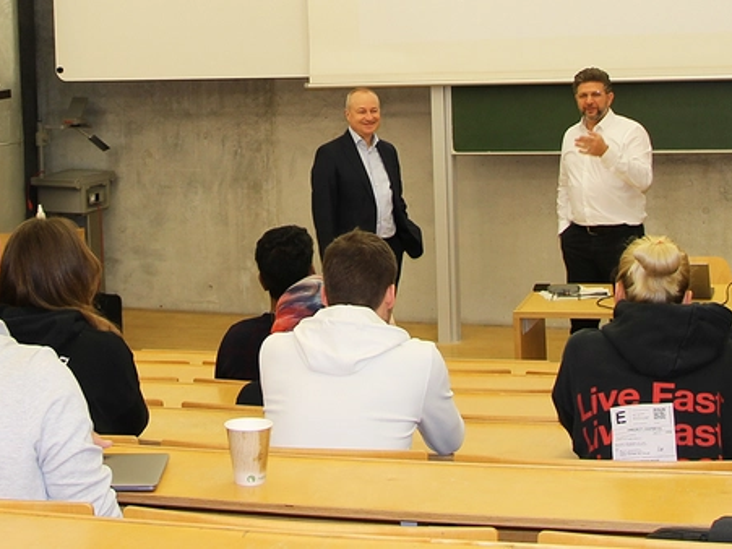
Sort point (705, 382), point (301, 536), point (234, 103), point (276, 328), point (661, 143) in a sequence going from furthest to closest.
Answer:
1. point (234, 103)
2. point (661, 143)
3. point (276, 328)
4. point (705, 382)
5. point (301, 536)

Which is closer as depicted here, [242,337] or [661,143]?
[242,337]

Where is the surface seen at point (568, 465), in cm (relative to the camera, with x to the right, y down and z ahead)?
(43, 40, 266)

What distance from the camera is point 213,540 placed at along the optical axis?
195cm

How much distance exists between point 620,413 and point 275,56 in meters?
5.39

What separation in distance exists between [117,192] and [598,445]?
6673mm

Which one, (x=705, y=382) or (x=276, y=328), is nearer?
(x=705, y=382)

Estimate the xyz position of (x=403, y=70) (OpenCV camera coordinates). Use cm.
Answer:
(23, -125, 771)

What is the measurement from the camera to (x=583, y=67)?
736 centimetres

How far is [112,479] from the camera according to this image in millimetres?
2600

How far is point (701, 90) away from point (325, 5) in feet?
7.69

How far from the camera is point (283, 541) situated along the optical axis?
193 centimetres

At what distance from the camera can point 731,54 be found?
7.10 metres

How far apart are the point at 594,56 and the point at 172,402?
4070 millimetres

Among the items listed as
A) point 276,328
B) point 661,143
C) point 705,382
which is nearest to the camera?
point 705,382

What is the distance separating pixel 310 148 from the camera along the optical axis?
28.4ft

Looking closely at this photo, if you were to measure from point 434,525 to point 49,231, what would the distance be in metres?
1.54

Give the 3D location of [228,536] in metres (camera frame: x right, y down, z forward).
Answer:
(-0.22, 0.41, 1.96)

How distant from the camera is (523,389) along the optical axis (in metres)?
4.52

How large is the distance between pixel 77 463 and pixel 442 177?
5744 mm

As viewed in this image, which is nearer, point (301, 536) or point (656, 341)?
point (301, 536)

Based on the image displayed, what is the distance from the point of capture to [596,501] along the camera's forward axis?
7.81ft

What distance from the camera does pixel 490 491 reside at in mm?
2463
